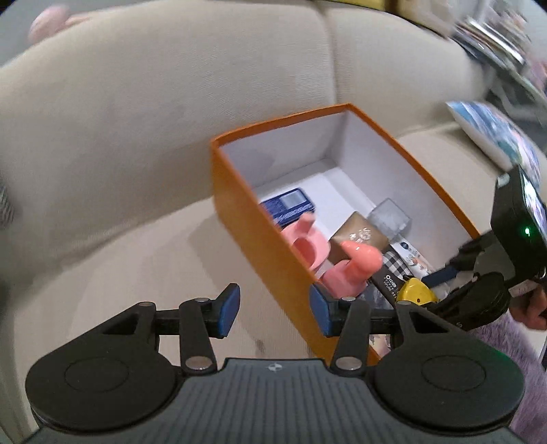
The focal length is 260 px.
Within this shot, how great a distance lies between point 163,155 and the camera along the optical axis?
0.881ft

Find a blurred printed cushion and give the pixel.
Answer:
(496, 136)

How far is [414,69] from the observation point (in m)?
0.433

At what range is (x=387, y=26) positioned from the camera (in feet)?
1.173

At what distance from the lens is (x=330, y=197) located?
0.364m

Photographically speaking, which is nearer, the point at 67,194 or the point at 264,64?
the point at 67,194

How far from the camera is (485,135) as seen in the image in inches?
17.37

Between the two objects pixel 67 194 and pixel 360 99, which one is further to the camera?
pixel 360 99

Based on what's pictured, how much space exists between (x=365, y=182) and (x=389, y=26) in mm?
367

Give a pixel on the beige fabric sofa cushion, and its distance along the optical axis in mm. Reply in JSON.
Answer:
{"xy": [137, 239], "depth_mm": 304}

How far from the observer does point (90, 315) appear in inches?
9.32

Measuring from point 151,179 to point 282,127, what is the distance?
6.79 inches

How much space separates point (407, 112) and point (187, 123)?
1.585 feet

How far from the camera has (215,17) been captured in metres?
0.223

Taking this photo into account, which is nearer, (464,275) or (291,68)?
(464,275)

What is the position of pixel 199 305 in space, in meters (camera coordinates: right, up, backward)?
(-0.031, -0.031, -0.093)

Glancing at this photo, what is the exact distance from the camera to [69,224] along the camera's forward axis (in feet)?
0.765

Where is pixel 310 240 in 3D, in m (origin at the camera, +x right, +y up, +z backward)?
(0.030, -0.012, -0.235)

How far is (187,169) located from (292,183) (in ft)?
0.492
